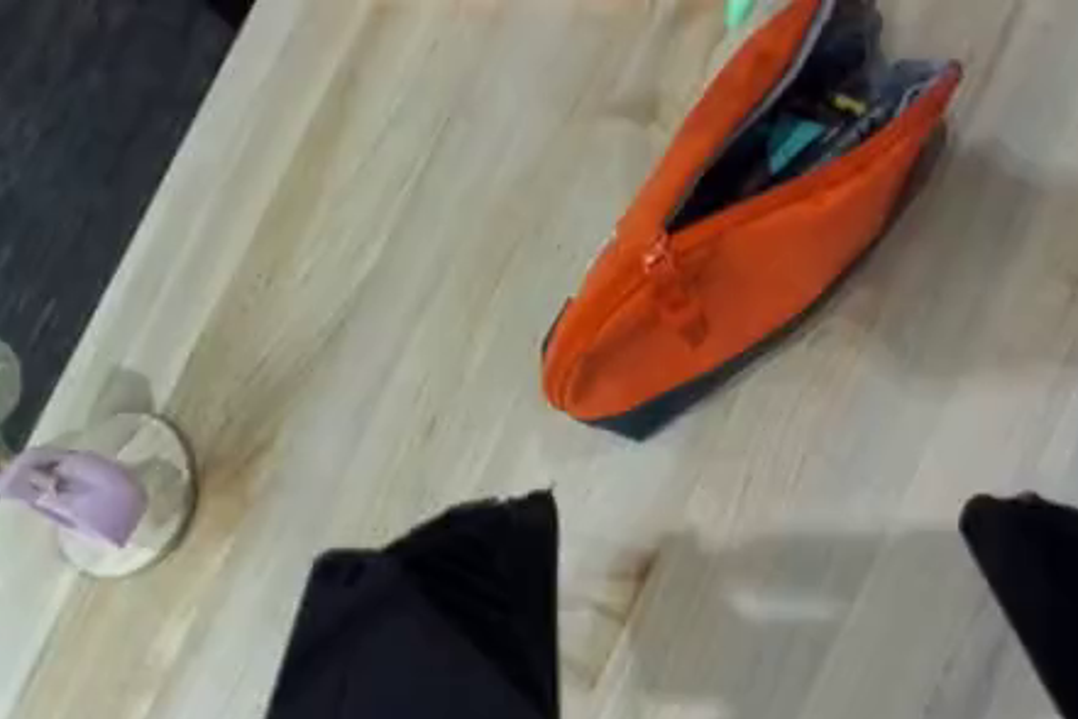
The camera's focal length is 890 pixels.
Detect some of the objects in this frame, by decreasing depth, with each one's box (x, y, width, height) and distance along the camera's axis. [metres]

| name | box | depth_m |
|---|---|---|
| green object | [768, 117, 58, 59] | 0.427 |
| orange pencil case | [543, 0, 418, 438] | 0.425 |

